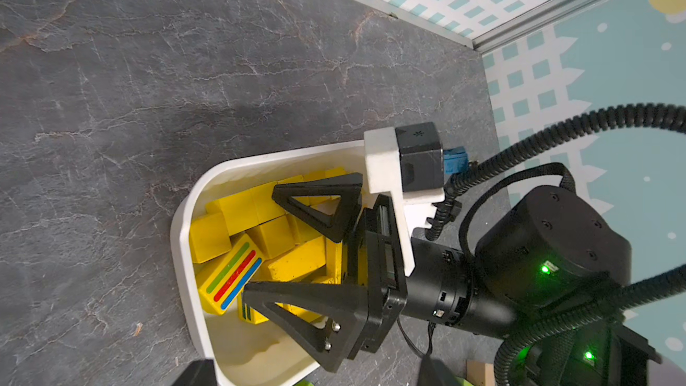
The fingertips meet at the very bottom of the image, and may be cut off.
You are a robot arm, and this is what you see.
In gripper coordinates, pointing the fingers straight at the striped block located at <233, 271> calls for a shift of 0.06m to the left and 0.10m down.
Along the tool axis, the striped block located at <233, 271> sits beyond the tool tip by 0.16m.
